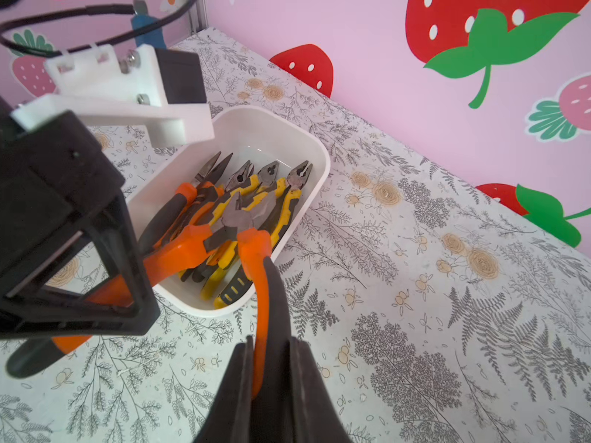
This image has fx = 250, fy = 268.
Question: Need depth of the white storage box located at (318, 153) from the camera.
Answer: The camera is 32.9 centimeters from the white storage box located at (318, 153).

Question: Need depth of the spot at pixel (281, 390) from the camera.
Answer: The camera is 7.1 centimeters from the spot at pixel (281, 390).

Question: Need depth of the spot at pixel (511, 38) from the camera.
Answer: The camera is 32.8 centimeters from the spot at pixel (511, 38).

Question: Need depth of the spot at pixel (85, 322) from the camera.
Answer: The camera is 10.3 centimeters from the spot at pixel (85, 322).

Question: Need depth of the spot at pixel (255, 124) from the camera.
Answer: The camera is 35.0 centimeters from the spot at pixel (255, 124).

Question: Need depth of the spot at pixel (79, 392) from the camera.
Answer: The camera is 21.9 centimeters from the spot at pixel (79, 392).

